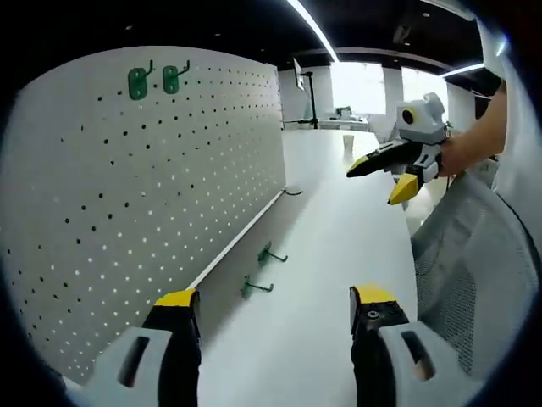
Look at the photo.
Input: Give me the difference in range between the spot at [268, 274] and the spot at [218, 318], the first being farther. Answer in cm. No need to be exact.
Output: 7 cm.
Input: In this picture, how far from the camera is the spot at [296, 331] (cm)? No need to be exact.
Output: 19 cm.
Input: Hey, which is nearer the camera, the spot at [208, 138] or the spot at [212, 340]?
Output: The spot at [212, 340].
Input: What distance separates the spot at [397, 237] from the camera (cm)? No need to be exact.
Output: 31 cm.
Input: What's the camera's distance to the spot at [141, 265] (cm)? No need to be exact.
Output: 18 cm.
